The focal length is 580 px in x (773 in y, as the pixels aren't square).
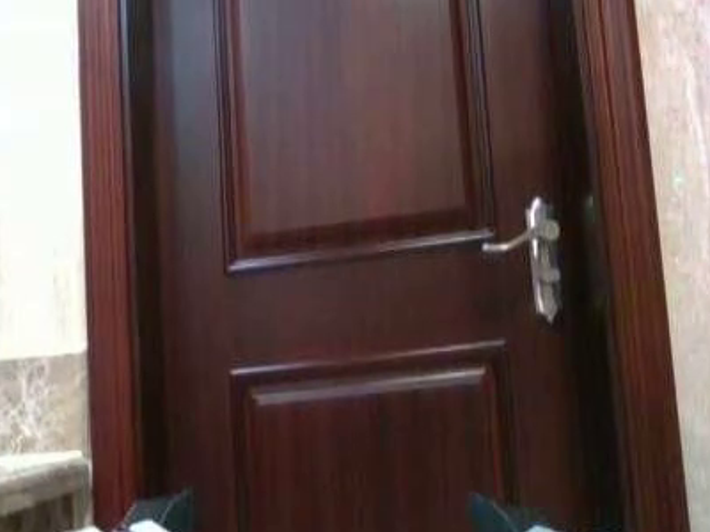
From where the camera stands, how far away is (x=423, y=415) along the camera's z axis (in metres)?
0.970

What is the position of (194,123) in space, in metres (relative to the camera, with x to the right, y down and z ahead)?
(-0.291, -0.193, 1.035)

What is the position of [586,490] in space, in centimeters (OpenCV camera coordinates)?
(36.9, 27.1, 94.3)

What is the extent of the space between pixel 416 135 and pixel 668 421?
0.508 m

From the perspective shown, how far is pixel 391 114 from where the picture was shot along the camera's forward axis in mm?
1032

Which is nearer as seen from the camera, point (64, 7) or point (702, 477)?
point (702, 477)

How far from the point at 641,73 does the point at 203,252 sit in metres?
0.727

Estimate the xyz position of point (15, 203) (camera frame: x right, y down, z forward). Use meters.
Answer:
(-0.566, -0.080, 0.918)

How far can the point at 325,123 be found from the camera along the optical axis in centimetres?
103.2

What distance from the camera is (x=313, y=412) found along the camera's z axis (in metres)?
0.972

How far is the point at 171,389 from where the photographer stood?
97.4 cm

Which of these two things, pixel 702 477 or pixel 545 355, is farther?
pixel 545 355

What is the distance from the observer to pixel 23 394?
2.853ft

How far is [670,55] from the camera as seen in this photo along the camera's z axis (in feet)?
3.045

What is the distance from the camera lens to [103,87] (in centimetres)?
92.3

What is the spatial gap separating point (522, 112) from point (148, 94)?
2.128 feet

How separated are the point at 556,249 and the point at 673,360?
213mm

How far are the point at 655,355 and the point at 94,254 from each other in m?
0.847

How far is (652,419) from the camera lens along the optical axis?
2.772ft

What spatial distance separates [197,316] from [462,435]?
477mm
